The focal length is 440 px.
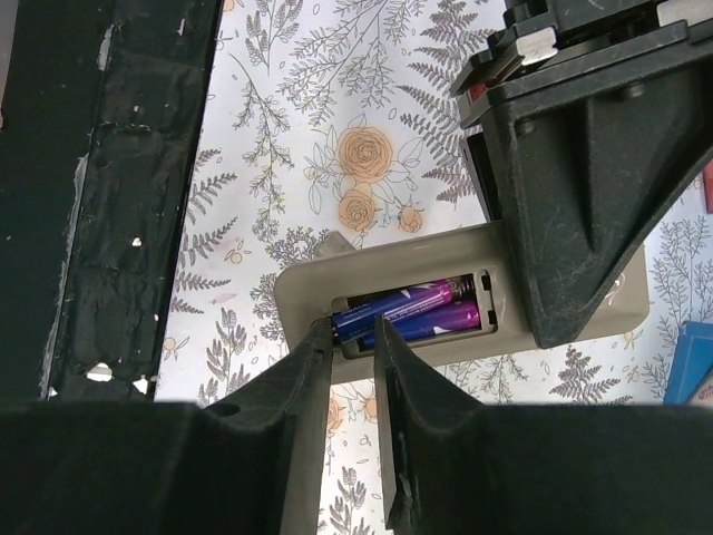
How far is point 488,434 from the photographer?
0.124ft

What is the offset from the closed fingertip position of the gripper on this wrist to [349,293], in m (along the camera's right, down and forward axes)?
(-0.001, -0.012, 0.005)

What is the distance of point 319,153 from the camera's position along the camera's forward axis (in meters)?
0.307

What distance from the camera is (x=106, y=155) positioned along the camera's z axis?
0.288 meters

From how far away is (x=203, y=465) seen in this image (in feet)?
0.135

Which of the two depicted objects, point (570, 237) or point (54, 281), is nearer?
point (570, 237)

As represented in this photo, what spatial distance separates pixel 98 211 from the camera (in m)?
0.288

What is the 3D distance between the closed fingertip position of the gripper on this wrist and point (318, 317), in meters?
0.015

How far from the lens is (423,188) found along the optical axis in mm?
319

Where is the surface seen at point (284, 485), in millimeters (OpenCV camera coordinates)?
(-11, 32, 65)

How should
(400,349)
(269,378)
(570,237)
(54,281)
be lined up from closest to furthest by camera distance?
(269,378) < (400,349) < (570,237) < (54,281)

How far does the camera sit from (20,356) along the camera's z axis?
28.0 centimetres

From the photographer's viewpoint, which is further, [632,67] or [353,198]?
[353,198]

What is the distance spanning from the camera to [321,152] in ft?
1.009

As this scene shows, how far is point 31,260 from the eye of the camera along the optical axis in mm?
281

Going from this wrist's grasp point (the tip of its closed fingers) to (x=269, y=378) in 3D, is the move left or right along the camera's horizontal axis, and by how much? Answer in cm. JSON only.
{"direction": "left", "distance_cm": 1.7}

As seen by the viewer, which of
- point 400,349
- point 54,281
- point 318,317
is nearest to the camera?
point 400,349

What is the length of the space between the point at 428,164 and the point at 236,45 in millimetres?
156

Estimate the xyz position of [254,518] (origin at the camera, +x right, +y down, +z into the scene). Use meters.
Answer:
(-0.014, 0.033, 0.058)

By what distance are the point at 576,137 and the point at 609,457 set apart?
0.113 m

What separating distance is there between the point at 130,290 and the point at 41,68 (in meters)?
0.154

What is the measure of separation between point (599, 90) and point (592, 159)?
1.9 cm

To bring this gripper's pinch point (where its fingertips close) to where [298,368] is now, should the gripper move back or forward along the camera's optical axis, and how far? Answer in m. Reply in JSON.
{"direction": "back", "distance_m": 0.051}

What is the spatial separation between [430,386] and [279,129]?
0.841 feet

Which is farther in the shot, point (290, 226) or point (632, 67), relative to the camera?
point (290, 226)

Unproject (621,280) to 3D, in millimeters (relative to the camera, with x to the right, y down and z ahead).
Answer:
(89, 3, 147)

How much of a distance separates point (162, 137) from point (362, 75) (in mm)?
146
